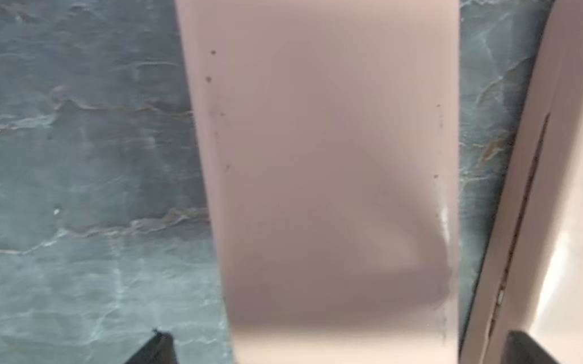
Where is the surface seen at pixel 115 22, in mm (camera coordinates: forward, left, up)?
(116, 52, 45)

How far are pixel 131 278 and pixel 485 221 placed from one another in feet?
0.422

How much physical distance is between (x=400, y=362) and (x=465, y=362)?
59mm

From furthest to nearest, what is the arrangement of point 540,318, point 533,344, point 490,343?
1. point 490,343
2. point 540,318
3. point 533,344

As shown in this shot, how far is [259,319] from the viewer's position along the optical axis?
0.357 feet

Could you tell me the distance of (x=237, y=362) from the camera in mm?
115

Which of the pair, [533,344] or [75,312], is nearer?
[533,344]

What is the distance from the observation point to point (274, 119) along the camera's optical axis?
93 millimetres

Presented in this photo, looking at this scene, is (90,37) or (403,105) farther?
(90,37)

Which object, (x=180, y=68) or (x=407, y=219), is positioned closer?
(x=407, y=219)

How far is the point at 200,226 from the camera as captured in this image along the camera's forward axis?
13.7 cm

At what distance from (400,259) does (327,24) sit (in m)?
0.060

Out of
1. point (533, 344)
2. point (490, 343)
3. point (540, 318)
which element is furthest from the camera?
point (490, 343)

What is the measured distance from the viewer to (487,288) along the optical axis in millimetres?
140

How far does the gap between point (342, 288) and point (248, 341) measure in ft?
0.096

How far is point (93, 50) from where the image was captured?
118mm

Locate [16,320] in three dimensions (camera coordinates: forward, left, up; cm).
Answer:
(14.9, 9.4, -4.4)

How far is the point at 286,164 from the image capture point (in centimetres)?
9.5

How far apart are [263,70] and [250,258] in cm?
4.5

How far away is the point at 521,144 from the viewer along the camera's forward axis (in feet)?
0.404

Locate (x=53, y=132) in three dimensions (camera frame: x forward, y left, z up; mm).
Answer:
(127, 73, 15)

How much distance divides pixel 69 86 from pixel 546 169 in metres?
0.149

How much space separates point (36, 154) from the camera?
129 mm
